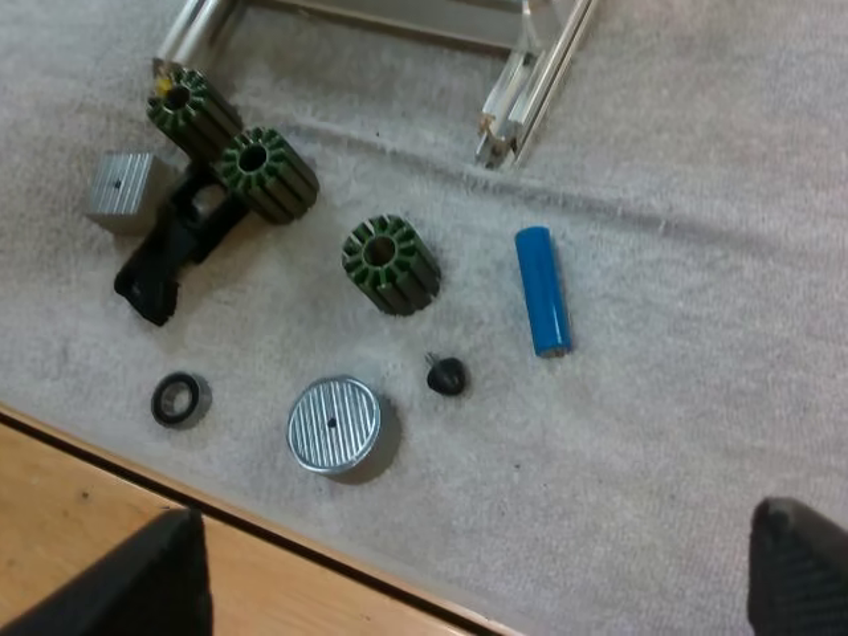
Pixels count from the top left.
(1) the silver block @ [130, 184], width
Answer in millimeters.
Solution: Roughly 44 mm
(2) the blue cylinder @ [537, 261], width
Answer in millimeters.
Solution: Roughly 18 mm
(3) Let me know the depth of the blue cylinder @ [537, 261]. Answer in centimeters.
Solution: Roughly 39.9 cm
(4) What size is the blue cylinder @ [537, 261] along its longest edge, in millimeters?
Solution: Roughly 66 mm
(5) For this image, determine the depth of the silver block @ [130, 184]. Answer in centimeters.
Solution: Roughly 47.2 cm
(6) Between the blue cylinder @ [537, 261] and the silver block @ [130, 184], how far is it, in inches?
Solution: Roughly 9.6 in
